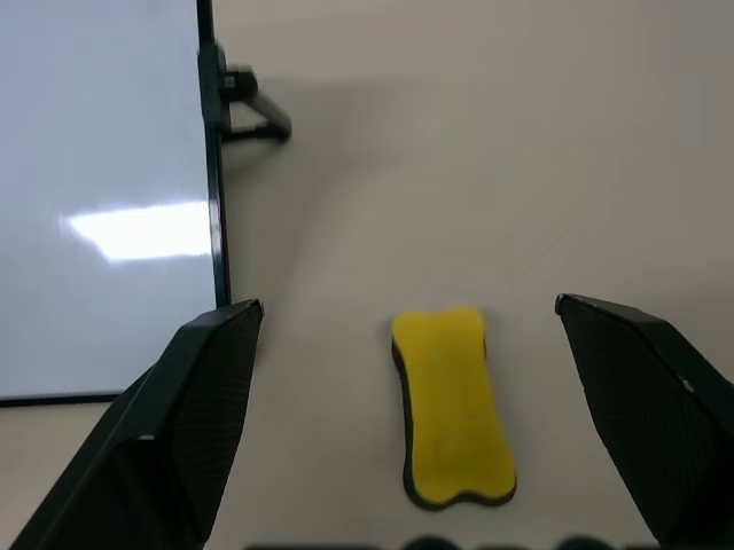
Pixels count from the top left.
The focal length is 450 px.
Question: What's the range from the camera to the spot at (143, 378)?
Answer: Approximately 2.8 inches.

Question: Judging by depth only, is the spot at (146, 188) nearer to the viewer than the spot at (646, 362)? Answer yes or no.
Answer: No.

Question: Give me the depth of the spot at (451, 464).
Answer: Approximately 7.2 inches.

Question: In this picture, how far from the camera is the spot at (210, 134)?
Answer: Approximately 7.5 inches.

